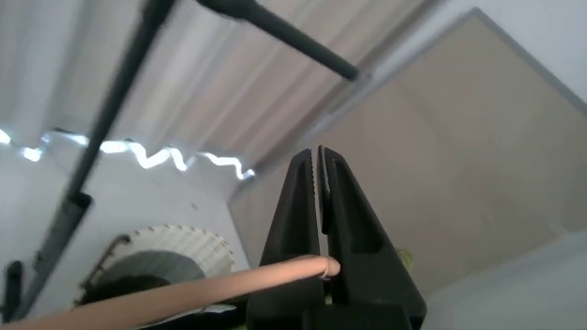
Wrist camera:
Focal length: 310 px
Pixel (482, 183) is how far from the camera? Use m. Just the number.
0.96
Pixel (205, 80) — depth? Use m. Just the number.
1.20
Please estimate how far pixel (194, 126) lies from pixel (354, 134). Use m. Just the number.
0.74
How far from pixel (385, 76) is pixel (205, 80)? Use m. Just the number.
0.72
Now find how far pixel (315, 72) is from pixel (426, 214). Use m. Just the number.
0.77
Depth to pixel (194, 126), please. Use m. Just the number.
1.43
